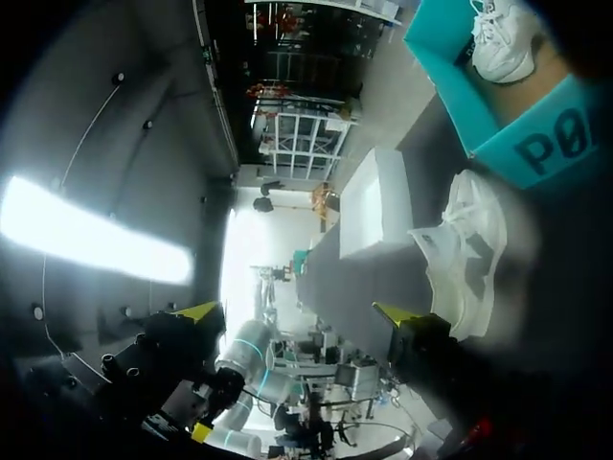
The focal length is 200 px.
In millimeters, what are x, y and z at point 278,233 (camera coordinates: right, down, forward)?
(-522, 50, 4823)

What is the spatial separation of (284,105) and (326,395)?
563.6 cm

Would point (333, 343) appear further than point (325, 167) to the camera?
No

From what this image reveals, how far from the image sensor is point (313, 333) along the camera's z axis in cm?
341.8

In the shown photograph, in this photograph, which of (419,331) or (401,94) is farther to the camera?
(401,94)

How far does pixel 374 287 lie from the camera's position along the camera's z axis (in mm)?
676

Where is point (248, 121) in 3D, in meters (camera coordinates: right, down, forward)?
(-1.319, -2.815, 4.518)

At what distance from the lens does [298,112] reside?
290.8 cm

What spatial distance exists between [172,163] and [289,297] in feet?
11.913

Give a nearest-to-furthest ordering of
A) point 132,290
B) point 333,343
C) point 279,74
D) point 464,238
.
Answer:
1. point 464,238
2. point 132,290
3. point 333,343
4. point 279,74

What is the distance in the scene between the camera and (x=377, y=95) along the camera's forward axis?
7.247 ft

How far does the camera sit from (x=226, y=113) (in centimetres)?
350.0

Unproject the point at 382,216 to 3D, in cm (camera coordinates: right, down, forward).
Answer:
(20.5, -3.8, 47.2)

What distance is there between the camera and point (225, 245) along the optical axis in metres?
4.622

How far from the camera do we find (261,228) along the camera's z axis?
484.0 centimetres

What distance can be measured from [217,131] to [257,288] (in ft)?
11.709

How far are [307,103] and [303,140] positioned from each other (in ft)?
4.398

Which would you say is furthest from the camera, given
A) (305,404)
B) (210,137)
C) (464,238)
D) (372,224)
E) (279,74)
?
(279,74)

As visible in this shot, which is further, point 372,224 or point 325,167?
point 325,167

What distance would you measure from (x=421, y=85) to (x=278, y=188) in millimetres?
4196

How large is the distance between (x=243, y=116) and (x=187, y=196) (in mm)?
2453

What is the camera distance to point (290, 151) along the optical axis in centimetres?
402.8

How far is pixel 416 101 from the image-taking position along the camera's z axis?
4.598ft
